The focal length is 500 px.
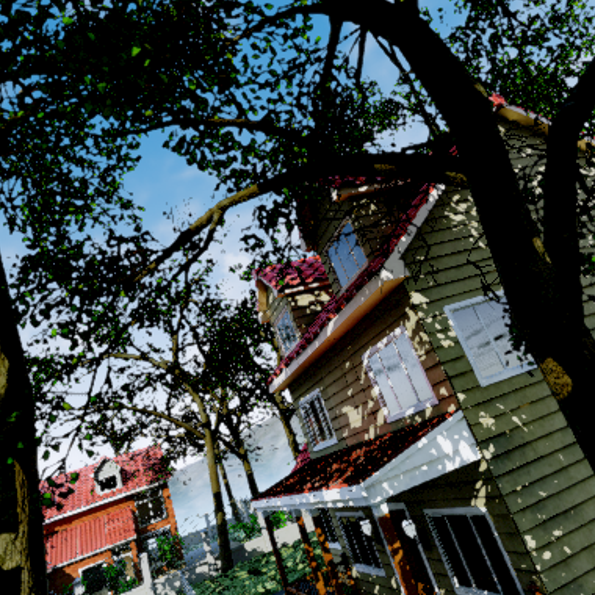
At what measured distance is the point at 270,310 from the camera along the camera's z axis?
51.6ft

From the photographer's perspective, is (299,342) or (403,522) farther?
(299,342)

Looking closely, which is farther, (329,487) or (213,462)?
(213,462)

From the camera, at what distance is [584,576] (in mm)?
7640

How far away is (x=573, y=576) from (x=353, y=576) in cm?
787

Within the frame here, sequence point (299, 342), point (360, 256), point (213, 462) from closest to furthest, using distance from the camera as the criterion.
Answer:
point (360, 256)
point (299, 342)
point (213, 462)

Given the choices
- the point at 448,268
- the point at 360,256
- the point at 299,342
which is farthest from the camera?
the point at 299,342

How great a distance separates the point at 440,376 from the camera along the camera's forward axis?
837cm

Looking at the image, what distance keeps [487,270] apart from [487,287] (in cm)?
236

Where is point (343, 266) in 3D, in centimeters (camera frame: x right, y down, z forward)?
(96, -69, 1063)

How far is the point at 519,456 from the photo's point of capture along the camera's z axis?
806 cm

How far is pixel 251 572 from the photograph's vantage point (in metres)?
27.7

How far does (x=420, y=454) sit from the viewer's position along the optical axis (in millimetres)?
7657

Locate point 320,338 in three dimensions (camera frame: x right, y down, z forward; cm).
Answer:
(48, 86, 1134)

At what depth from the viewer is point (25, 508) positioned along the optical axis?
6.86 metres

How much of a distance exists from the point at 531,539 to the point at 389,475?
2.21 m

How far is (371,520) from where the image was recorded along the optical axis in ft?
40.2

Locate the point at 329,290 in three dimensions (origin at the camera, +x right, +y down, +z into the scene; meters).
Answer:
(0.90, -0.27, 14.54)

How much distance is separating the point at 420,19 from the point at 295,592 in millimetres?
12865

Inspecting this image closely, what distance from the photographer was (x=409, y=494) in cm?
1029

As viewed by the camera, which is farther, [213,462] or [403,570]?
[213,462]

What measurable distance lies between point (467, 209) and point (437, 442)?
447cm

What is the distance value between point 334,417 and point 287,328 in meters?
3.05
